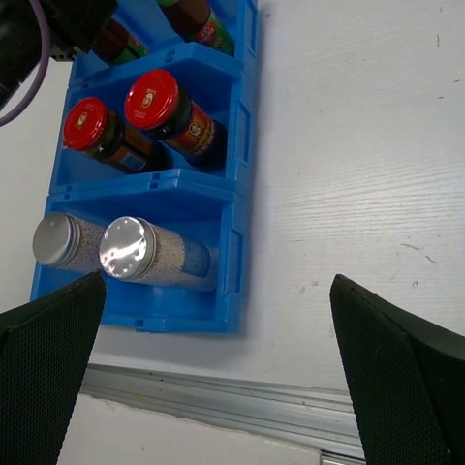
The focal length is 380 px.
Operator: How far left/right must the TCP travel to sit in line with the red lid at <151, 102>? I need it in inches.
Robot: For the red lid at <151, 102>: 3.1 inches left.
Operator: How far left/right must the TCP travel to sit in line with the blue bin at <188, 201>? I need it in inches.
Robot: For the blue bin at <188, 201>: 1.7 inches left.
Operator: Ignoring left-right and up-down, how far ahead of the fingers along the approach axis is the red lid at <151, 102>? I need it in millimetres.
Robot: 272 millimetres ahead.
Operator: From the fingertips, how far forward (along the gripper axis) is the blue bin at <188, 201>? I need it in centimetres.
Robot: About 21.6 centimetres.
